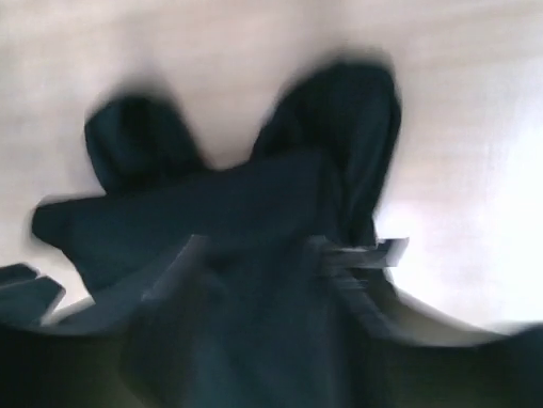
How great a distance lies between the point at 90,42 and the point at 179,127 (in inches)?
2.89

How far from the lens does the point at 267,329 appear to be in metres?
0.245

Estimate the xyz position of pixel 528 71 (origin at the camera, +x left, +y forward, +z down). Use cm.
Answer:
(-11.1, 17.9, -5.7)

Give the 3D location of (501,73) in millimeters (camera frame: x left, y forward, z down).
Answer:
(-101, 183, -57)

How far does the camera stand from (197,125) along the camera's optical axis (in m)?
0.235

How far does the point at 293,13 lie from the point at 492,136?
110 millimetres

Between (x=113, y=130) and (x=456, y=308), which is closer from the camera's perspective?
(x=456, y=308)

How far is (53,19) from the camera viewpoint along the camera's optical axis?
0.790ft

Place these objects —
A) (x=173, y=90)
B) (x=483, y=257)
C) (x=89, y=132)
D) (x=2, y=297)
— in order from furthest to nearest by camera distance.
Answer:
(x=89, y=132)
(x=173, y=90)
(x=483, y=257)
(x=2, y=297)

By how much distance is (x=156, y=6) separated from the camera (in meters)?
0.220

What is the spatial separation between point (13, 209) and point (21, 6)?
0.143 metres

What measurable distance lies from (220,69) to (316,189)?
0.268 ft

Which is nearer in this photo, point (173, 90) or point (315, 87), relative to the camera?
point (315, 87)

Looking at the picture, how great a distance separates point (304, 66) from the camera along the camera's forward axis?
0.207 metres

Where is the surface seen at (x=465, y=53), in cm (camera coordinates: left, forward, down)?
(-8.6, 18.4, -6.7)

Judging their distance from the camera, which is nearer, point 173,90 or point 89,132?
point 173,90

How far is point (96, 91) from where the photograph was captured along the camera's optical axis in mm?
248

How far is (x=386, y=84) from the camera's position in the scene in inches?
7.78

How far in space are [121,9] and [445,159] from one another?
190mm

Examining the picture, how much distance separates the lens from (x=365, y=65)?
198 millimetres

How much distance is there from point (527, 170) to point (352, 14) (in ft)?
0.355

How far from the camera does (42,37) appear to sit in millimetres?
247

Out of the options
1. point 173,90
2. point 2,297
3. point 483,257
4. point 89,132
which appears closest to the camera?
point 2,297
